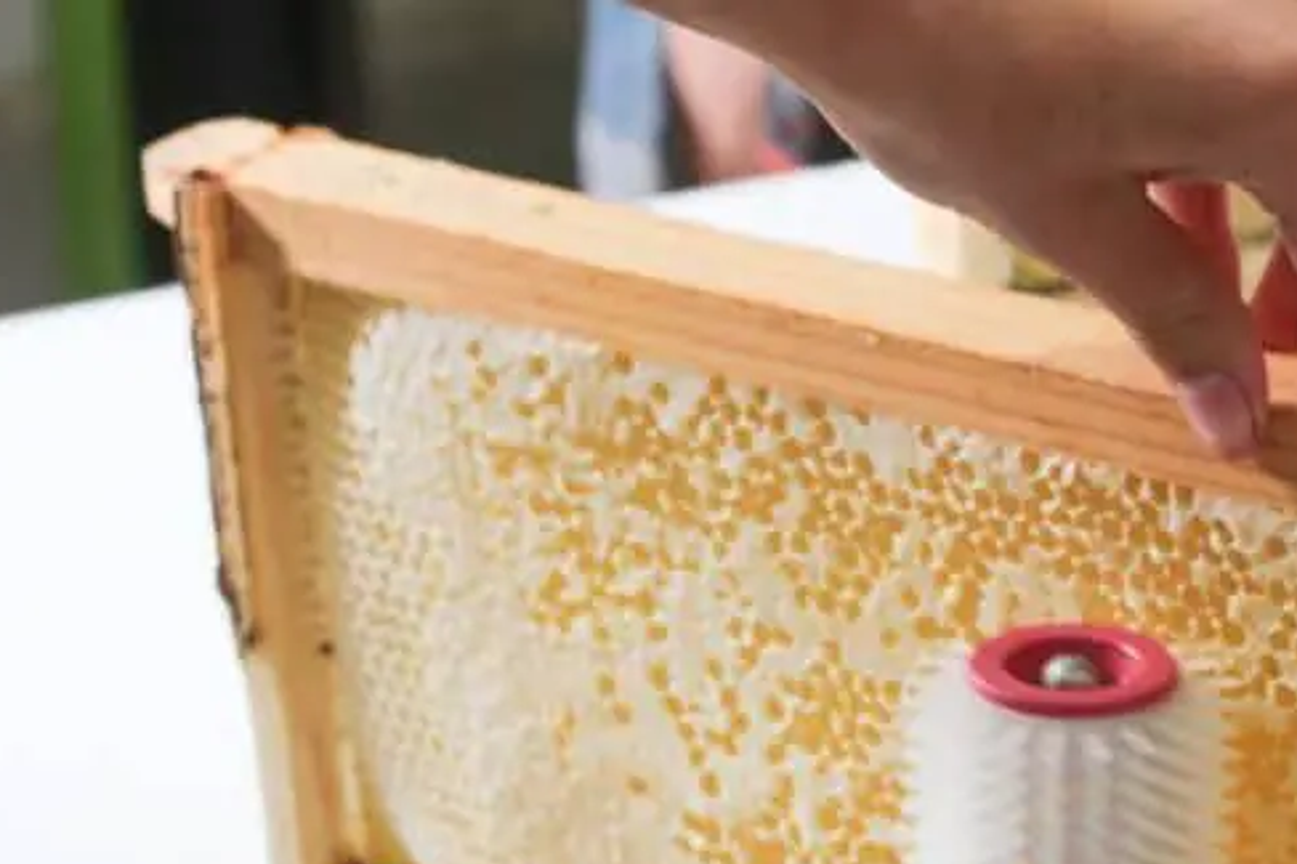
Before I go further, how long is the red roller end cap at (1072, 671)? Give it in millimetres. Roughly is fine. 37 millimeters
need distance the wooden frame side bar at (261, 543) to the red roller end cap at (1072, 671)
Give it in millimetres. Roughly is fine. 201 millimeters
